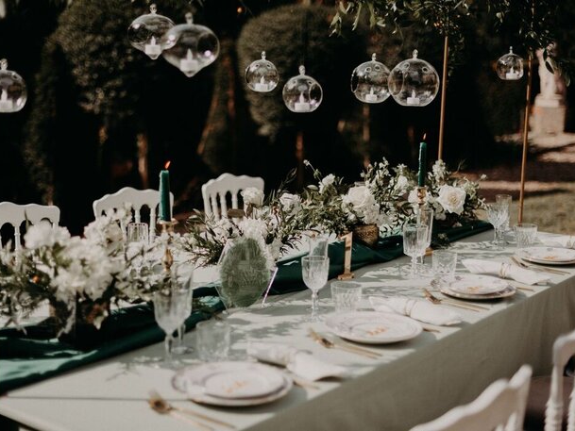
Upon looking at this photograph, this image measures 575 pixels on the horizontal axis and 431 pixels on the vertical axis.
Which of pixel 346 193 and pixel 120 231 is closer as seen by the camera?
pixel 120 231

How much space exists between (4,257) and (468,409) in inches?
54.4

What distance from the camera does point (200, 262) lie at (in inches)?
118

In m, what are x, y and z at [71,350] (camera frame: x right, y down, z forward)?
(-0.60, 0.37, 2.13)

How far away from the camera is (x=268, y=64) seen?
3.33m

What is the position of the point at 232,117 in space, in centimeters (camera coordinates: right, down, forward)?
(-54, -98, 768)

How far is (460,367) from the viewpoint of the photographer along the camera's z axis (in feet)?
7.94

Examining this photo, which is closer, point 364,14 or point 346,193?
point 346,193

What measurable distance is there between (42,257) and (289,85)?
1.52 meters

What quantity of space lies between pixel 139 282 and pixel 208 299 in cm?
45

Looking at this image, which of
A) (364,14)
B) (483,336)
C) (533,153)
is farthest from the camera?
(533,153)

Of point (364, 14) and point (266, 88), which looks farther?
point (364, 14)

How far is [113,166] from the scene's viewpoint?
21.7 ft

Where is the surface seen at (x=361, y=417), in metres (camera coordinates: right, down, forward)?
(0.19, 0.53, 2.03)

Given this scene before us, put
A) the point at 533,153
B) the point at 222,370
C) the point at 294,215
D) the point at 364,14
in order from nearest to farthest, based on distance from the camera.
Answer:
the point at 222,370 < the point at 294,215 < the point at 364,14 < the point at 533,153

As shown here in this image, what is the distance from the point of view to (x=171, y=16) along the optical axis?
6.41 metres

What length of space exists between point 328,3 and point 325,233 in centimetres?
615

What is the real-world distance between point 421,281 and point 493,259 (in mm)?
509

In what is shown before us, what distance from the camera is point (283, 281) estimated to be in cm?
280

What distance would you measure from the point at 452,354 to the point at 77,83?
4.44 metres

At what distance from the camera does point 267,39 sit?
7.37m

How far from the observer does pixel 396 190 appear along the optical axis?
3.45 meters

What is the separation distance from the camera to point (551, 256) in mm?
3236
